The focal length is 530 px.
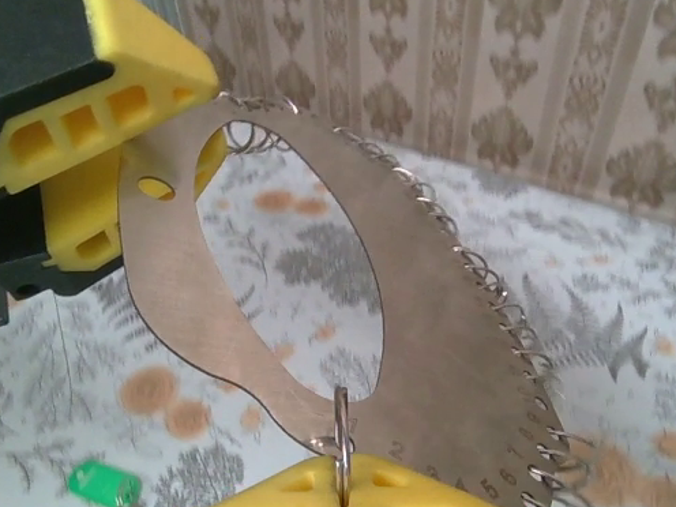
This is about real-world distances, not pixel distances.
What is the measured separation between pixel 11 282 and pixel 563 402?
0.321 meters

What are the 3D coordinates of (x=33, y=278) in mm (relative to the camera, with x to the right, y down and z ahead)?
(-87, 7, 150)

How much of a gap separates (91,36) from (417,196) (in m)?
0.122

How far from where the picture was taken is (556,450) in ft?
0.487

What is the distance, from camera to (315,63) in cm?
66.7

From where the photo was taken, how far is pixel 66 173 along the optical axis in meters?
0.158

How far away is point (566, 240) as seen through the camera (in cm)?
47.0

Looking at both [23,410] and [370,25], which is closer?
[23,410]

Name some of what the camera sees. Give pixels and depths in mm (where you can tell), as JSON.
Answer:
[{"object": "green key", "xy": [102, 481], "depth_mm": 312}, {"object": "keyring", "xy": [440, 360]}]

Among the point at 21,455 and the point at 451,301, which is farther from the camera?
the point at 21,455

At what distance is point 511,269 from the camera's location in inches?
17.52

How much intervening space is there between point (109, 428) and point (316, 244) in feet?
0.749

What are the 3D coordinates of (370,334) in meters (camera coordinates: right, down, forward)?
(0.024, 0.061, 0.398)

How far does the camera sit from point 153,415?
35.3cm

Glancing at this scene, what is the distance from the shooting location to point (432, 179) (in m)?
0.557

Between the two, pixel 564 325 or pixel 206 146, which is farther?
pixel 564 325

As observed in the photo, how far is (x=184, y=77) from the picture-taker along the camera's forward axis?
135mm
